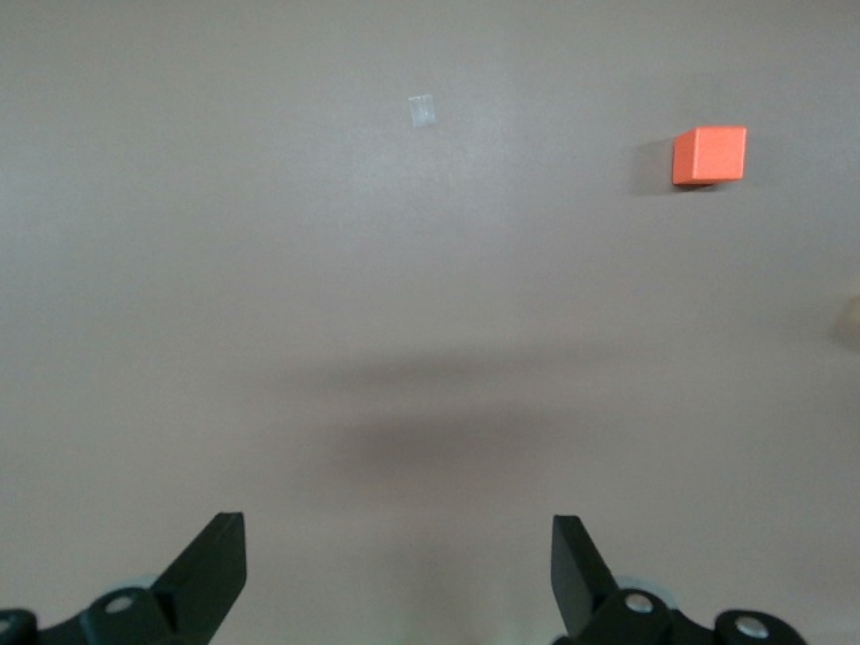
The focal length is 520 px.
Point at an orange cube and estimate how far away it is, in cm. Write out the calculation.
Position in the image: (708, 151)
Edge pixels: (710, 126), (710, 183)
Size in pixels = 183 - 126 = 57 px
Real size ≈ 5.3 cm
Depth = focal length × real size / size in pixels = 520 × 5.3 / 57 = 48.4 cm
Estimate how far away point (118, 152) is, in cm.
55.3
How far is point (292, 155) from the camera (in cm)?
55.1
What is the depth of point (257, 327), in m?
0.582
